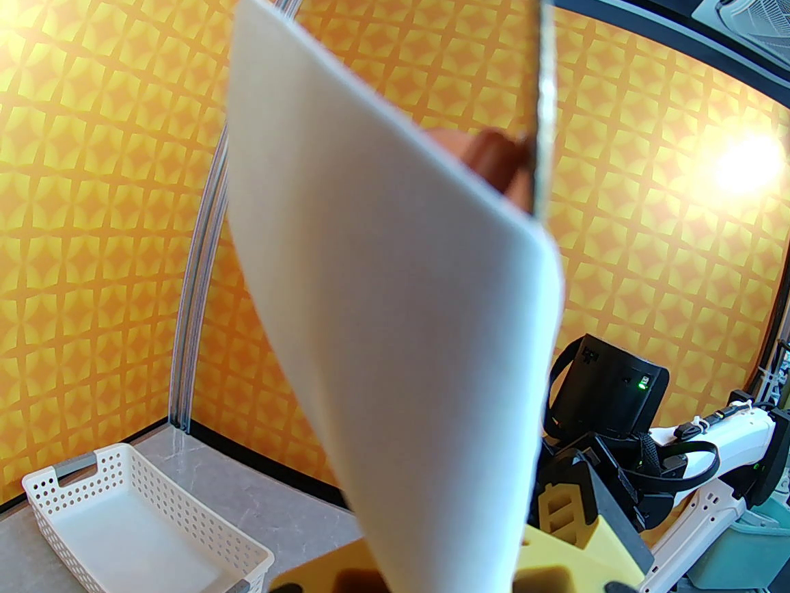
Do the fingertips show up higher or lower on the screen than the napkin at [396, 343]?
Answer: lower
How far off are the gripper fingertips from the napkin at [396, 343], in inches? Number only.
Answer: 2.5
